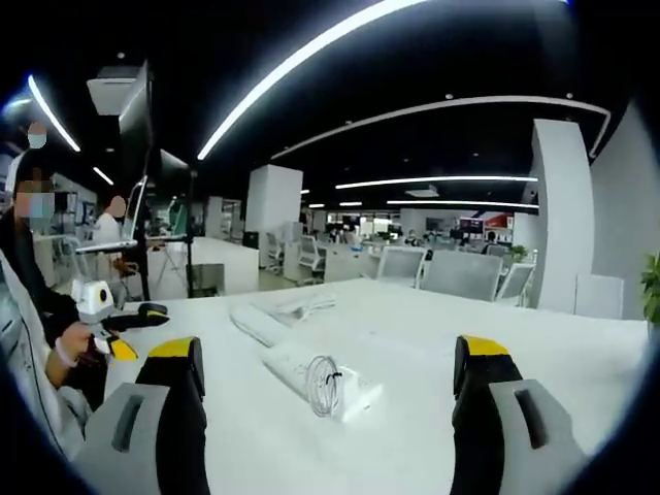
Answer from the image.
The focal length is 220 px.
From where this photo was taken, how far away is the white desk at (413,413) (m)? Reply in plain English. -> About 0.24 meters.
Looking at this photo, what's the depth of point (368,207) (m)? Reply in plain English. -> Somewhere near 4.88 meters.
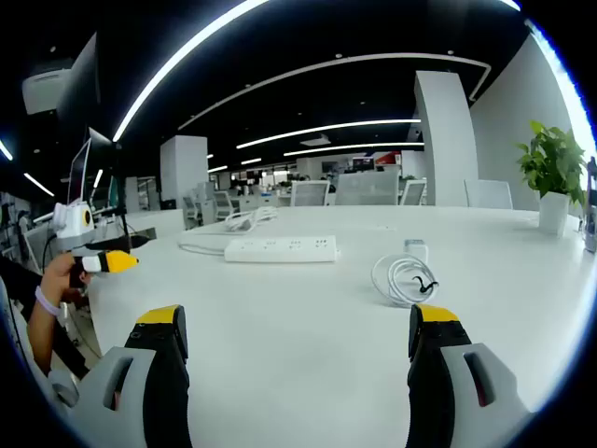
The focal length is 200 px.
From where this photo was taken, how far away is point (310,198) (m)? Reply in plain English. -> About 1.92 meters.
Looking at this photo, what's the depth of the power strip at (279,248) (m)? Reply in plain English. -> Somewhere near 0.36 meters.
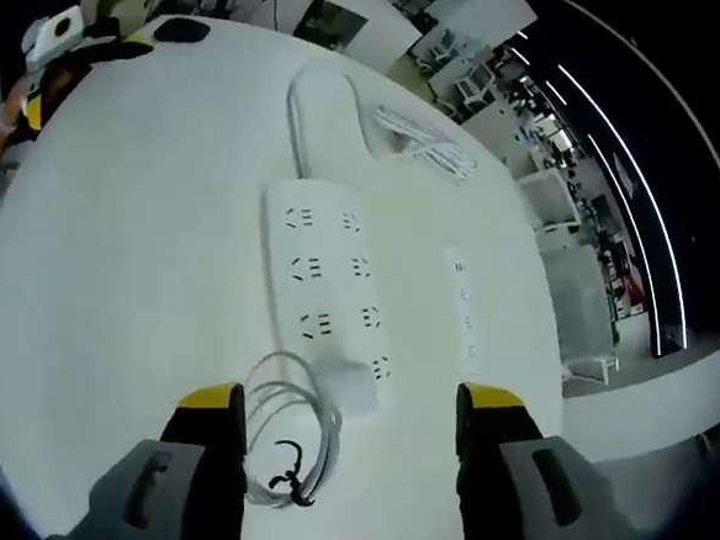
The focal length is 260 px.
From where this photo was taken, how far away is the small white charger at (351,385) (m)? Reply in plain English. -> About 0.19 meters.
Looking at this photo, what's the depth of point (364,155) (m)? Reply in plain English. -> Somewhere near 0.34 meters.
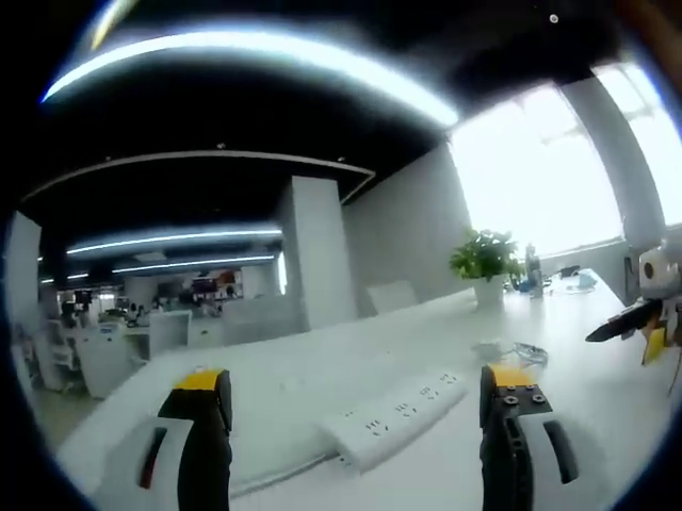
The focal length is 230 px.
From where this photo was taken, how far away is the power strip at (396,416) (m)? Reply in plain English. -> About 0.19 meters.
Looking at this photo, what's the depth of point (303,229) (m)? Reply in plain English. -> Somewhere near 2.91 meters.
